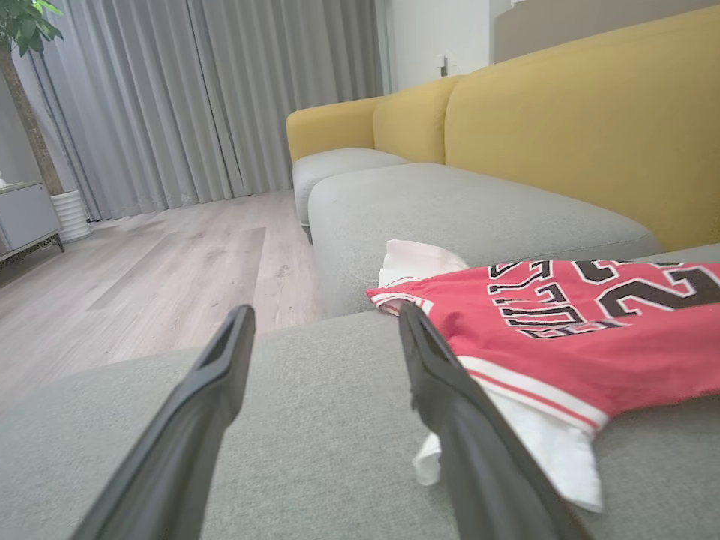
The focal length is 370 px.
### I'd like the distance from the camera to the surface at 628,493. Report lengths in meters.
Depth: 0.190 meters.

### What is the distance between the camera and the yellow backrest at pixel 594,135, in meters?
The depth is 0.830 meters.

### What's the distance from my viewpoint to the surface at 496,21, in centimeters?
Close to 164.7 centimeters.

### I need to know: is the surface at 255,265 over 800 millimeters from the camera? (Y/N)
Y.

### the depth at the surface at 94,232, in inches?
Somewhere near 109.8 inches.

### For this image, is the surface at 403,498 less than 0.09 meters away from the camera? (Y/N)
N.

